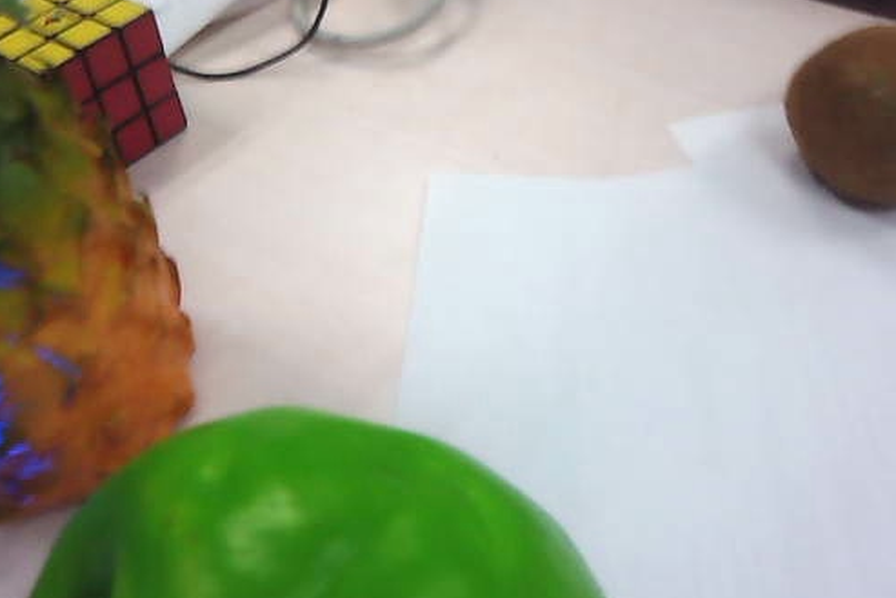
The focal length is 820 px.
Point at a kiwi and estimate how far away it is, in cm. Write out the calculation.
Location: (871, 97)
Edge pixels: (869, 28), (869, 206)
Size in the image = 206 − 28 = 178 px
Actual size ≈ 6.5 cm
Depth = focal length × actual size ÷ size in the image = 820 × 6.5 ÷ 178 = 29.9 cm
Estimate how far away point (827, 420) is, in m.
0.25
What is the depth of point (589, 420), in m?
0.26
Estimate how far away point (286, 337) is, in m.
0.29
